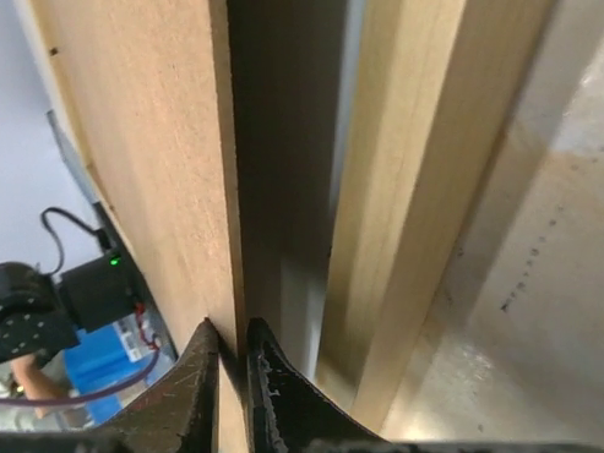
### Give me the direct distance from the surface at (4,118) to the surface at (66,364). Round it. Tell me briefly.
16 inches or so.

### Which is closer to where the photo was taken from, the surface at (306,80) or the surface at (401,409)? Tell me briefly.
That would be the surface at (306,80).

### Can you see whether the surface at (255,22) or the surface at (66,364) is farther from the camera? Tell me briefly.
The farther one is the surface at (66,364).

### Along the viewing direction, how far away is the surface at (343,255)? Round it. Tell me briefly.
4 inches or so.

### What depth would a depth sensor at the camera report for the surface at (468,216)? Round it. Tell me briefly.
I'd estimate 3 inches.

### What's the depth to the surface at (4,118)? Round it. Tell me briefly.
Estimated at 25 inches.

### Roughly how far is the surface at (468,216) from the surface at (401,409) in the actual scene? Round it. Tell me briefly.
Somewhere around 3 inches.

